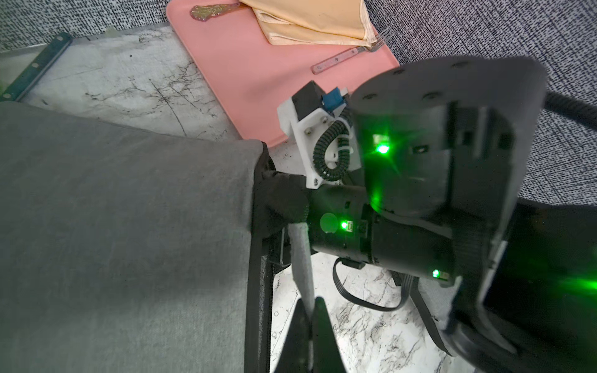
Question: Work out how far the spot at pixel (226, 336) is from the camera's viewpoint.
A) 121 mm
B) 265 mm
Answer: A

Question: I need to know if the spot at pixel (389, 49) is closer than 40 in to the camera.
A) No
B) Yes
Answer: B

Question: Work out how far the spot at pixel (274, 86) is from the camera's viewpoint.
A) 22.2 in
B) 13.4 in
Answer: B

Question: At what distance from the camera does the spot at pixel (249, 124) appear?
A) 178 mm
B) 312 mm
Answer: B

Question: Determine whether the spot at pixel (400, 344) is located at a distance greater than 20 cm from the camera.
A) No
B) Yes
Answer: B

